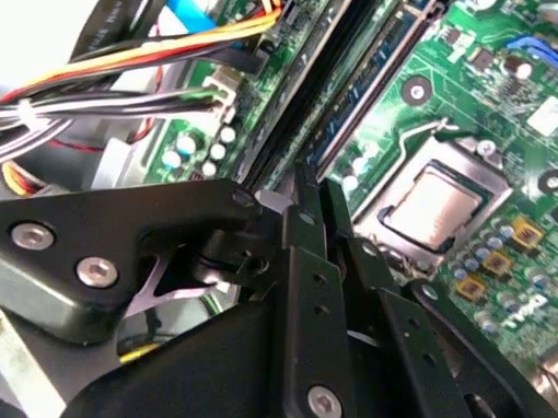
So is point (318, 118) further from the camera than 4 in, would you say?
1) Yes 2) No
1)
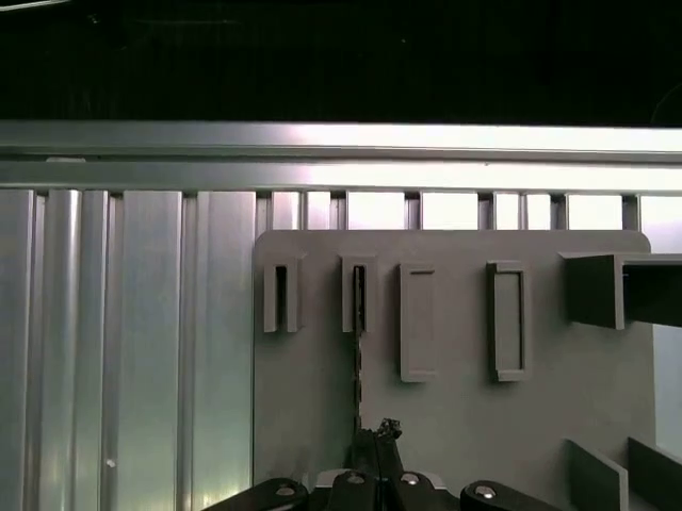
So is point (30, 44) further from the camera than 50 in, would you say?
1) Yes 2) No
2)
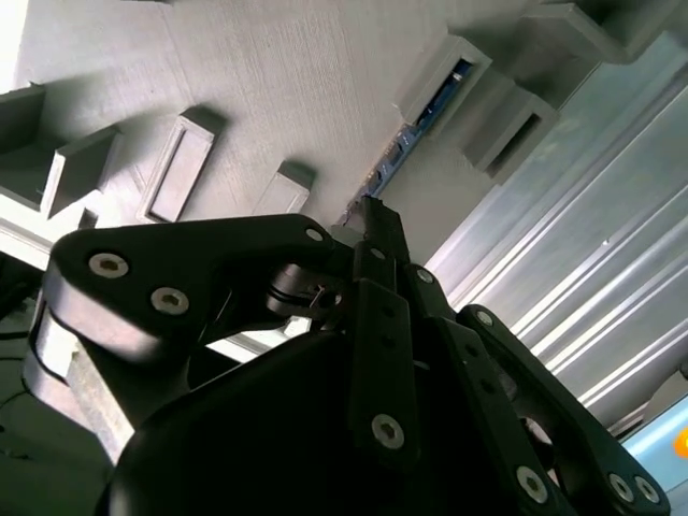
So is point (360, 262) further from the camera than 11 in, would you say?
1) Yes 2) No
2)
